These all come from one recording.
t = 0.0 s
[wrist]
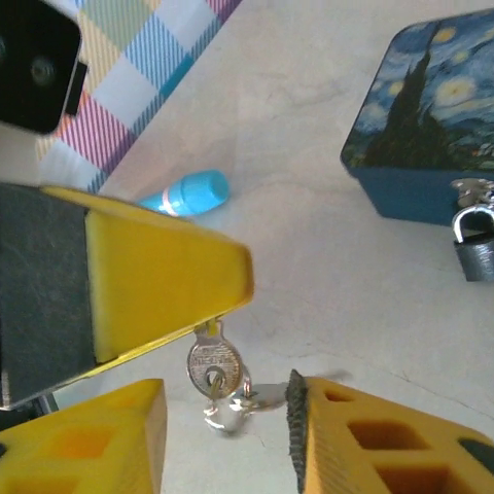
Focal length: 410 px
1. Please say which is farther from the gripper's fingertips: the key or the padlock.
The padlock
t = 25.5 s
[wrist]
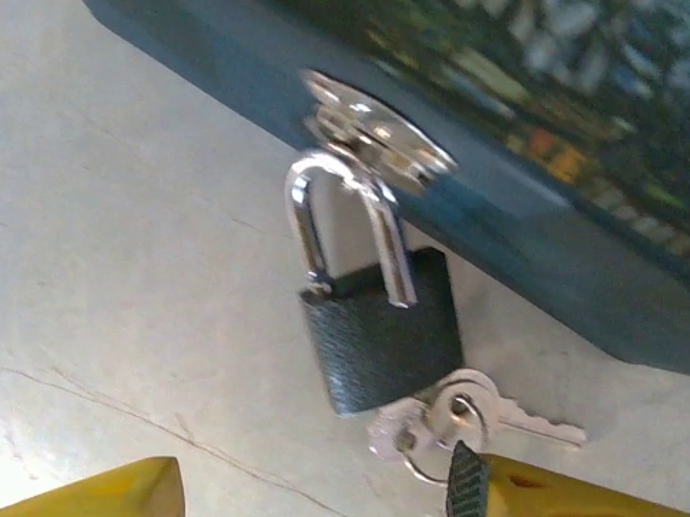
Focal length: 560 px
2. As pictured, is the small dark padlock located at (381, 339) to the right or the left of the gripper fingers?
Right
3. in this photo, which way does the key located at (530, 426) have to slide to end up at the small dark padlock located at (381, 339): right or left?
Left
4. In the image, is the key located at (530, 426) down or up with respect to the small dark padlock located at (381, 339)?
Down
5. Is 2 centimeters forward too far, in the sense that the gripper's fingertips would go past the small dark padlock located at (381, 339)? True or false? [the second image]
False
